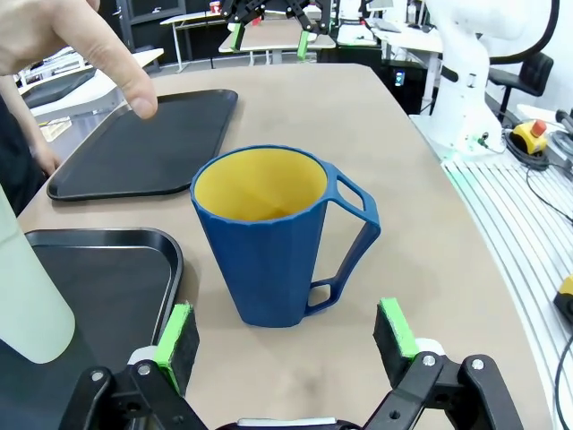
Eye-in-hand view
[request] The mug less wide than 20 cm? (yes/no)
[reply] yes
[request] Compute the norm of the vector from the mug at (269, 243) to the tumbler at (27, 305).
[reply] Close to 18 cm.
[request] the depth at the tumbler?
[reply] The depth is 17 cm.
